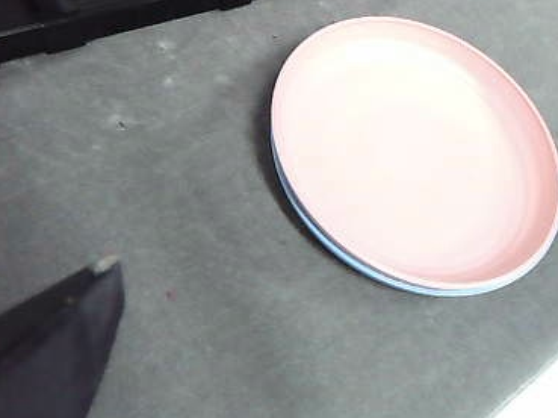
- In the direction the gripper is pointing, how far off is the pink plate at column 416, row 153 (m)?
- 0.319m
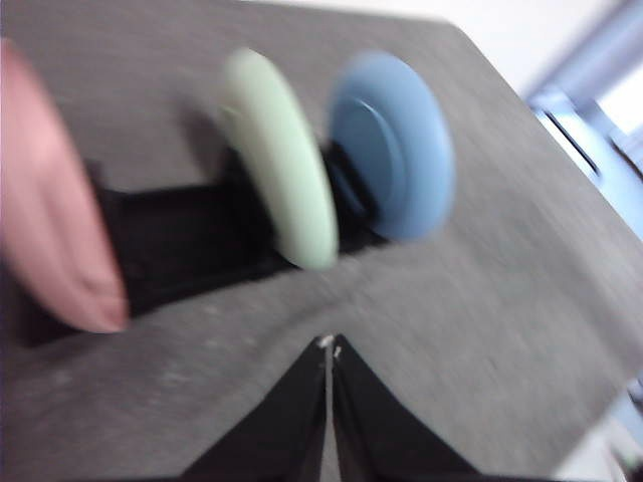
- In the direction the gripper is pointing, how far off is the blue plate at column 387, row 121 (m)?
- 0.297m
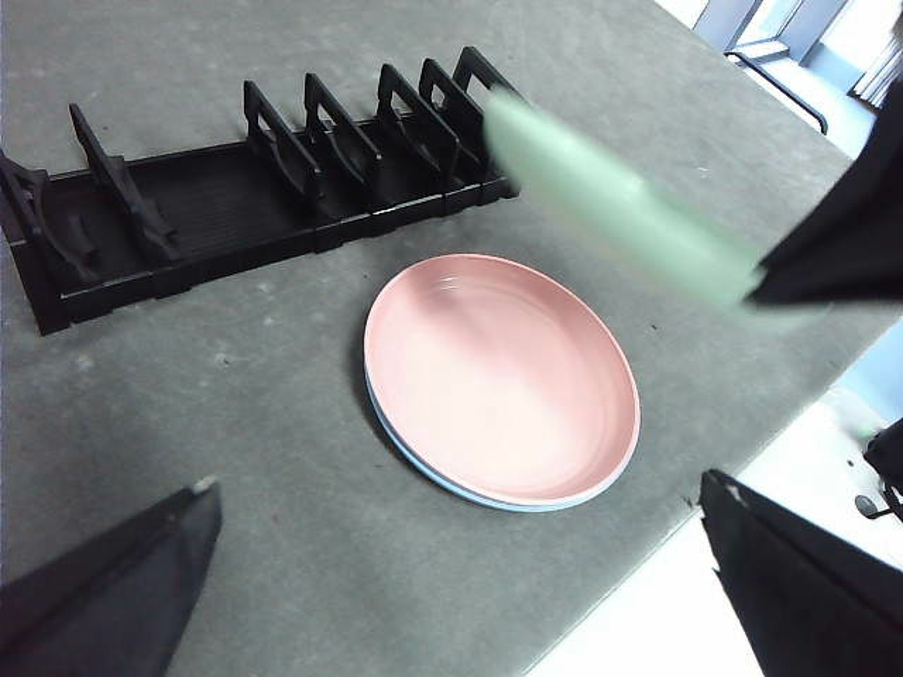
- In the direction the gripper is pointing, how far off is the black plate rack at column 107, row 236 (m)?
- 0.330m
